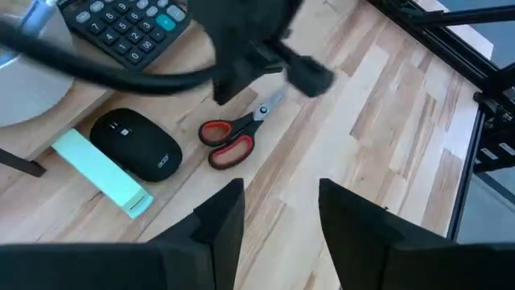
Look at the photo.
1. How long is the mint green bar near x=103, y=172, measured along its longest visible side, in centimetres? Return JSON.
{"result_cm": 12.7}
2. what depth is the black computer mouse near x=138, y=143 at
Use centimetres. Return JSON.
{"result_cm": 32.6}
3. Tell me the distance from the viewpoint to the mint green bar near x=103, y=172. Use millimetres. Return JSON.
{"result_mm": 286}
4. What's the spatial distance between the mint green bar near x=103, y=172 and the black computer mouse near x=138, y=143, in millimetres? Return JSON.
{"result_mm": 56}
